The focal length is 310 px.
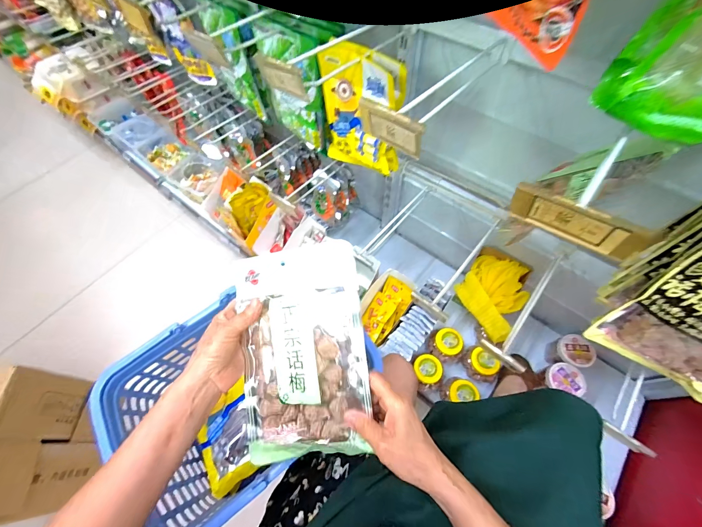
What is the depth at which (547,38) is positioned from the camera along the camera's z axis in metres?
0.28

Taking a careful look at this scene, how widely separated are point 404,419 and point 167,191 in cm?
147.8

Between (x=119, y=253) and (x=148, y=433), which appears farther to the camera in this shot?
(x=119, y=253)

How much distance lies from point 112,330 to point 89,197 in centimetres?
76.9

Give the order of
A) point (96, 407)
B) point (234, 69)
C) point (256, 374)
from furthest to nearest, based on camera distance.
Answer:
point (234, 69) → point (96, 407) → point (256, 374)

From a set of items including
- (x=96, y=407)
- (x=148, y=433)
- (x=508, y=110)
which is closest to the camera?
(x=148, y=433)

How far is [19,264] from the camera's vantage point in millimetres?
1476

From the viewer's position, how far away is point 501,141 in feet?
2.33

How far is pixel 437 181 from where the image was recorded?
2.475 feet

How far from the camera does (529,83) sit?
1.725 ft

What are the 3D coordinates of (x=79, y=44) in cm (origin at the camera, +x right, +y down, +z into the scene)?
(-118.3, -95.2, 133.3)

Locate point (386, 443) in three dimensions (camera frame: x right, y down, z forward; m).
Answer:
(0.037, 0.188, 0.319)

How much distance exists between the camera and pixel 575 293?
87.5cm

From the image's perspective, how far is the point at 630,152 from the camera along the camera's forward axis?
1.298ft

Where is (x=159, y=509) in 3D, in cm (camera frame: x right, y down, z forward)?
(-26.1, 33.6, 41.8)

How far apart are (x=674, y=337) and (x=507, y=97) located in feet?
1.52

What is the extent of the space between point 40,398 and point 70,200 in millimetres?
1365

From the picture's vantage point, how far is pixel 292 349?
1.211 feet

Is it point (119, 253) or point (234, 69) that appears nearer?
point (234, 69)

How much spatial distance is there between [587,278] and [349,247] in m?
0.71

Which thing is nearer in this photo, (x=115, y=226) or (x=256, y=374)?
(x=256, y=374)

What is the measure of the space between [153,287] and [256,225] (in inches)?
41.67

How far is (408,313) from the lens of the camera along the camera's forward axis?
0.87m
